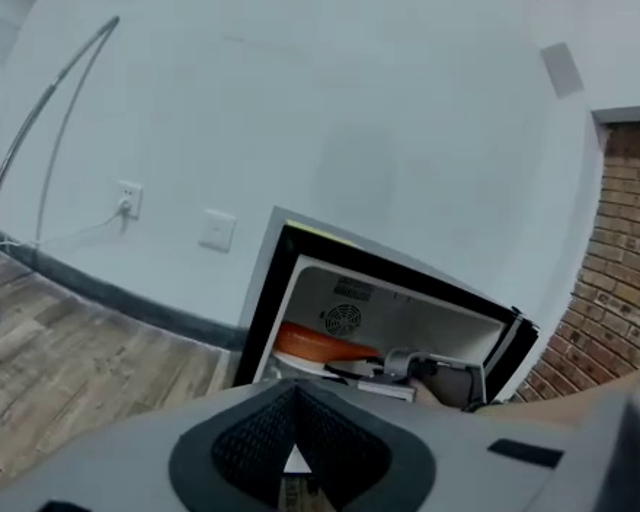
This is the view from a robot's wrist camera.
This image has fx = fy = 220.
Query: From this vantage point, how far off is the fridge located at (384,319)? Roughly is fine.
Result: About 50 centimeters.
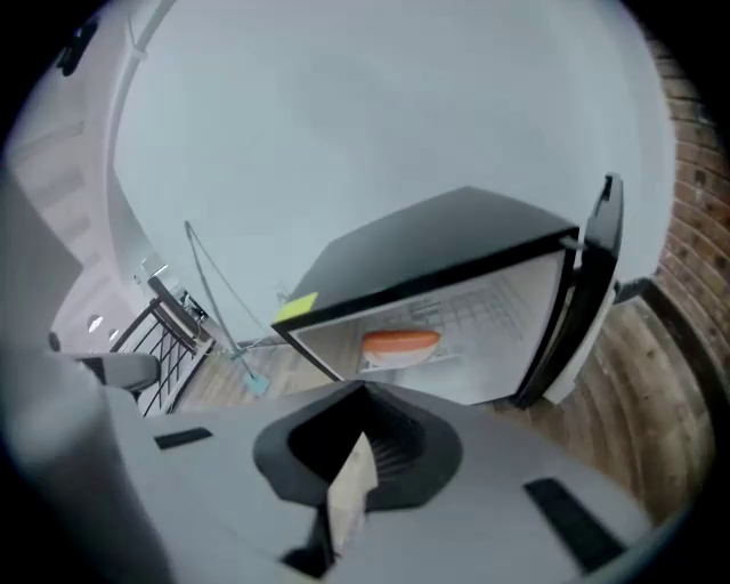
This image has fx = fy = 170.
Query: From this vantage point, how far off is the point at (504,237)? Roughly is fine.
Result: About 15 centimeters.
